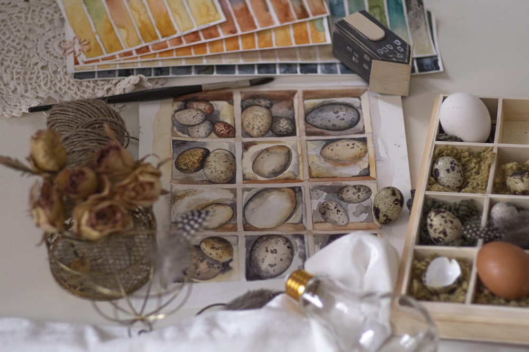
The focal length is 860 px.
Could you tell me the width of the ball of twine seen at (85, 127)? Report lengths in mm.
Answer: 71
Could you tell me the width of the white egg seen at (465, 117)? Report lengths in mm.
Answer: 41
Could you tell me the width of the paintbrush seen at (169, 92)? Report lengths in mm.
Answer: 9
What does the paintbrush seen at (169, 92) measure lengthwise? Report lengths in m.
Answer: 0.247
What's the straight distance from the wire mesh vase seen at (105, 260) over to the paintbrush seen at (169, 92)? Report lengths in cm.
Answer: 21.0
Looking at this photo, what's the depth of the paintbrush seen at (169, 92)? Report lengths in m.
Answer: 0.863
